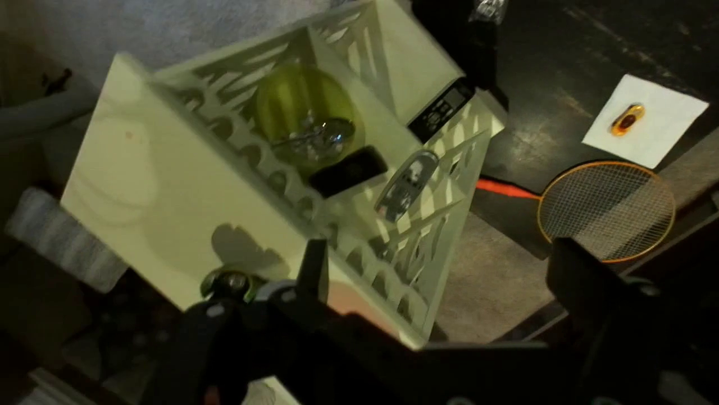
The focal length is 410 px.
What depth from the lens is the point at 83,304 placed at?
2.37 m

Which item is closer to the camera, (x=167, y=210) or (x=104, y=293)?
(x=167, y=210)

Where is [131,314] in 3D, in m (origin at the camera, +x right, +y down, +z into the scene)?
(-1.234, 0.581, 2.202)

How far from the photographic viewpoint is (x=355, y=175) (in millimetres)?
716

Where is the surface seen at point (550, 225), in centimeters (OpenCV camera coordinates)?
(49.6, 5.3, 108.9)

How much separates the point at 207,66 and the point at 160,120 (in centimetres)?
9.6

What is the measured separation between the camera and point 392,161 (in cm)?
69.7

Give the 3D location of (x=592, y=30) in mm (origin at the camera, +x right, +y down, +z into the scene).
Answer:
(468, -356, 838)

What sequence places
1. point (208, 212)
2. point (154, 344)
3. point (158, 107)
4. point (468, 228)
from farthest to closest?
point (154, 344), point (468, 228), point (208, 212), point (158, 107)

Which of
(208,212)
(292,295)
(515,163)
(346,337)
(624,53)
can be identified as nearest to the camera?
(346,337)

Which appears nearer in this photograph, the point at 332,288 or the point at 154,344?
the point at 332,288

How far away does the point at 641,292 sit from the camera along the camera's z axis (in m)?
0.12

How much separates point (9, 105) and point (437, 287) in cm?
290.4

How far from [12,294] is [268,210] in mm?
3008

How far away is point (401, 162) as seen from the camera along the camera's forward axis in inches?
27.24

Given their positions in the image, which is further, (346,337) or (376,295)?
(376,295)

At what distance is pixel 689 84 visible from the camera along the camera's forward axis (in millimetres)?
826

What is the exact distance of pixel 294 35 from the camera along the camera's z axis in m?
0.62

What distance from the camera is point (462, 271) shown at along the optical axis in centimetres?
183.5

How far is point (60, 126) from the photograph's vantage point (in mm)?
2020

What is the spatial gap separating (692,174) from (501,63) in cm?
85.4

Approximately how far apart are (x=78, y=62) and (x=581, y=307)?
2.50 meters

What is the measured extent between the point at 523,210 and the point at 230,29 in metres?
1.30
